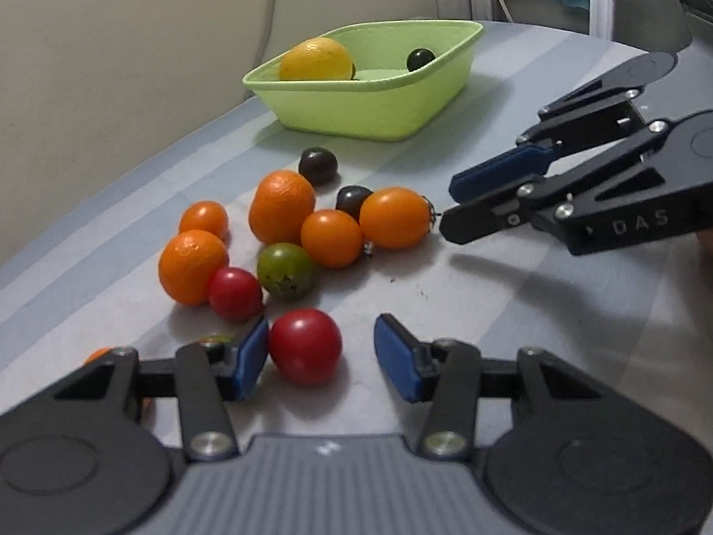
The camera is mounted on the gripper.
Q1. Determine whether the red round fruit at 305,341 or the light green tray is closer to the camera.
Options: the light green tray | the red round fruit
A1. the red round fruit

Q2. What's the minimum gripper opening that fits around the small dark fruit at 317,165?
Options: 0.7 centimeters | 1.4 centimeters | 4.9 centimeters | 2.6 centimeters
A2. 2.6 centimeters

